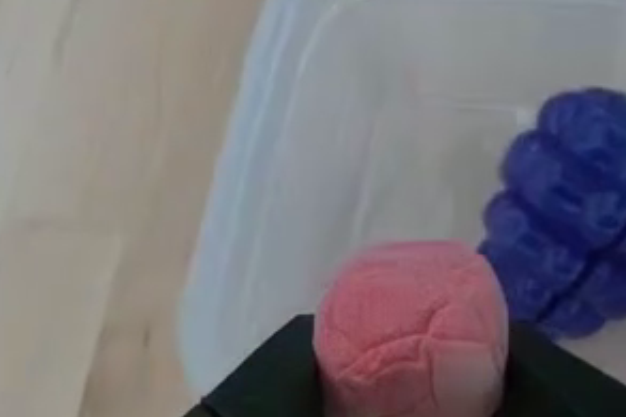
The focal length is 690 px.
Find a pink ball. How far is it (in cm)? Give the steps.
Pixel: (411, 326)
Endpoints: (315, 343), (505, 343)
Apparent size = 505 − 315 = 190 px
Physical size ≈ 2.5 cm
Depth = focal length × physical size ÷ apparent size = 690 × 2.5 ÷ 190 = 9.1 cm
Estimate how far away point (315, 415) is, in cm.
8.6
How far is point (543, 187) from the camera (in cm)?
15.1
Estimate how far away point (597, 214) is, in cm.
14.5
